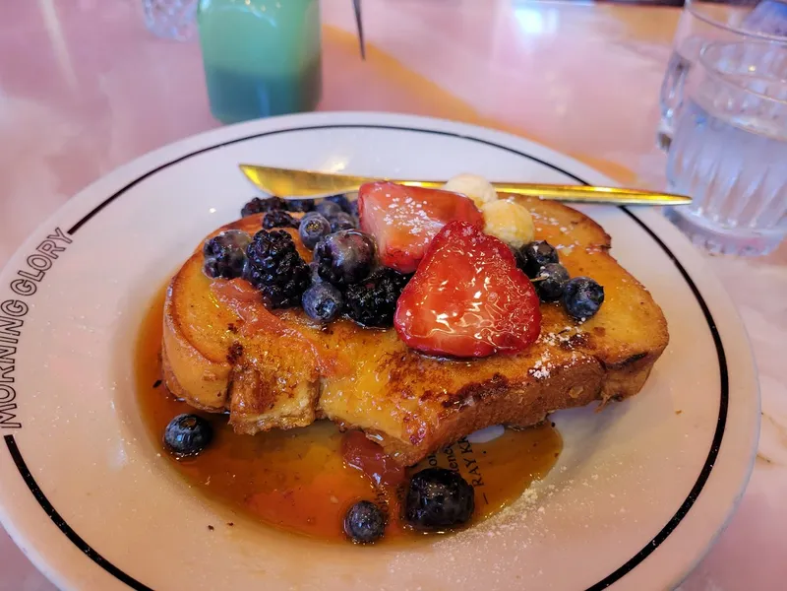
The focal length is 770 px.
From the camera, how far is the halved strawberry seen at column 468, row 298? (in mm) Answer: ~256 mm
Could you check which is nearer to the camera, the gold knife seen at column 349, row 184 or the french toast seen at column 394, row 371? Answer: the french toast
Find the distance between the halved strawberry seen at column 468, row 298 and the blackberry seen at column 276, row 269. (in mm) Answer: ~66 mm
